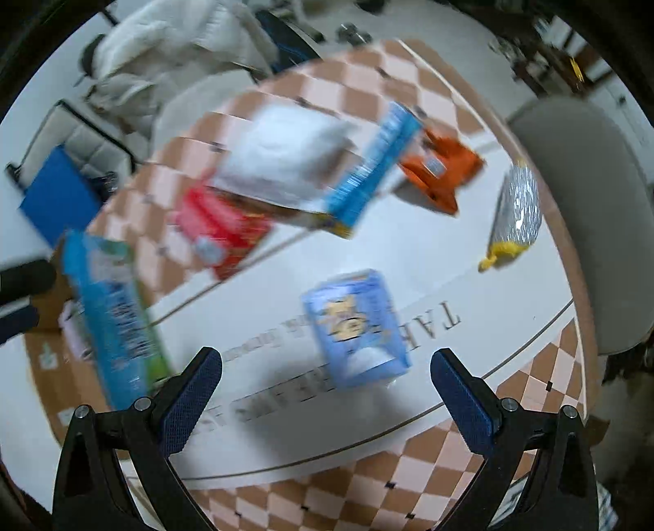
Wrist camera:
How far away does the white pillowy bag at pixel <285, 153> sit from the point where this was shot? 0.206 meters
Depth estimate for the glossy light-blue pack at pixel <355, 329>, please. 0.207 meters
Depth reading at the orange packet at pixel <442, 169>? 0.200 meters
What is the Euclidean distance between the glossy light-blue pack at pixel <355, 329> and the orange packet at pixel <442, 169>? 0.162 meters
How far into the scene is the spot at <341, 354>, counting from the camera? 0.207 meters
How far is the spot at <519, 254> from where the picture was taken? 0.223 meters
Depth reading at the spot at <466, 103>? 0.245 meters
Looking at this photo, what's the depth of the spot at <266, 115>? 0.212 meters
